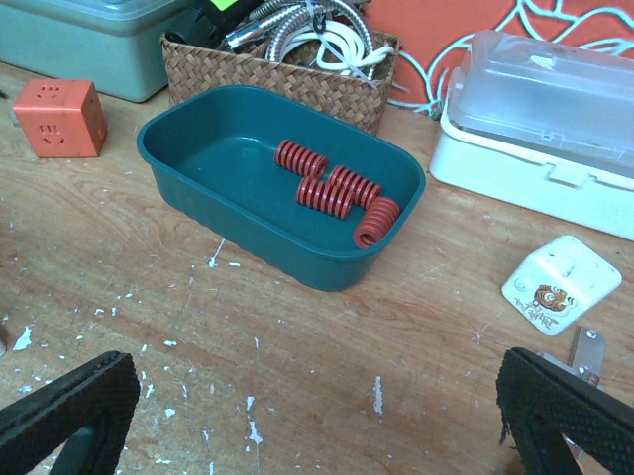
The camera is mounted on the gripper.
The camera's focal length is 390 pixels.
So is the teal tray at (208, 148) closer to the fingertips, or the glossy red coil spring at (318, 195)? The glossy red coil spring
What left-right shift would put the TCP in line with the orange cube (cm)? No need to be exact. Left by 25 centimeters
Tell me whether the large spring at (367, 190) is left or right of the end effector. Right
From this vantage point, how far off is the orange cube (cm)? No need to be exact. 36 centimeters
Estimate how far from the lens the large spring at (367, 190) is. Use cm. No need to be exact. 38 centimeters
